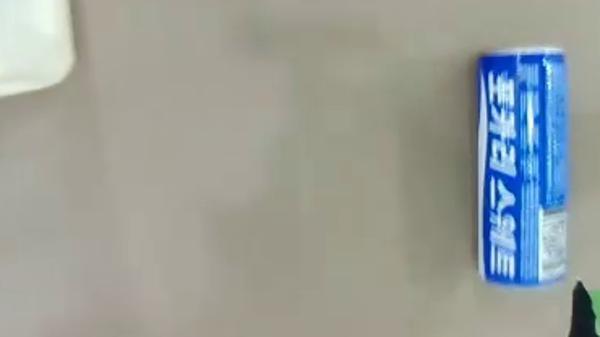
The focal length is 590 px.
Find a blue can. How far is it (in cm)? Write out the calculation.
Pixel: (524, 86)
Opposite edges: (522, 49), (524, 286)
Span in pixels = √((524 − 522)² + (286 − 49)²) = 237 px
Physical span ≈ 12.9 cm
Depth = focal length × physical span / span in pixels = 590 × 12.9 / 237 = 32.1 cm
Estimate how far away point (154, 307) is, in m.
0.33
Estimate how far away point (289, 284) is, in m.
0.34
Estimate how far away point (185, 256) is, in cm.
33.1
